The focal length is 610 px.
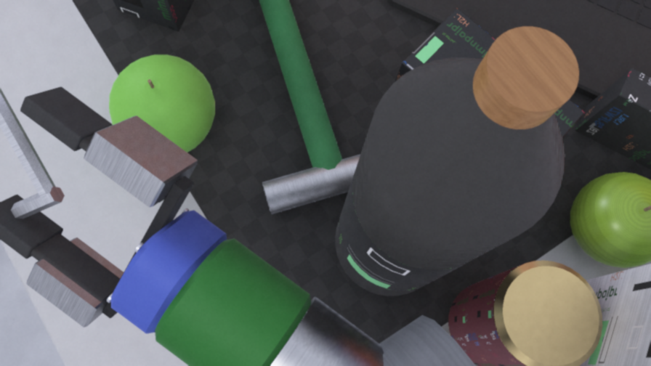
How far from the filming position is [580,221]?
0.47 m

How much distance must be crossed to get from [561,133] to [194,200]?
11.31 inches

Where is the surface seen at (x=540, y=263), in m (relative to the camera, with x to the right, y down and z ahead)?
(0.131, 0.049, 0.375)

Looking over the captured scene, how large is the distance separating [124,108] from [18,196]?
0.444 feet

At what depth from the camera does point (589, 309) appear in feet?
1.20

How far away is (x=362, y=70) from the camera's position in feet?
1.76

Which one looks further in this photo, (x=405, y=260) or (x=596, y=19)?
(x=596, y=19)

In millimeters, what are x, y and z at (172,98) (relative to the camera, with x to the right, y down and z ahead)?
(-111, -61, 444)

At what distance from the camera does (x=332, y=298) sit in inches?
18.96

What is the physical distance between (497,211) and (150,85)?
0.933 ft

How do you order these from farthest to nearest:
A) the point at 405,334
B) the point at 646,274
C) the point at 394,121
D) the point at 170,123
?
1. the point at 170,123
2. the point at 646,274
3. the point at 405,334
4. the point at 394,121

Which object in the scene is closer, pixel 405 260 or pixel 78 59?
pixel 405 260

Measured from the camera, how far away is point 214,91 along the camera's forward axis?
52.4 cm

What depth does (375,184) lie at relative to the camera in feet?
0.88

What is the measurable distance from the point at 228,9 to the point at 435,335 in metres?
0.37

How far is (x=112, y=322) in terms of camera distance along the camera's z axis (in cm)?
46.9

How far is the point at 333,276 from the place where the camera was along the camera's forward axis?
0.49 metres
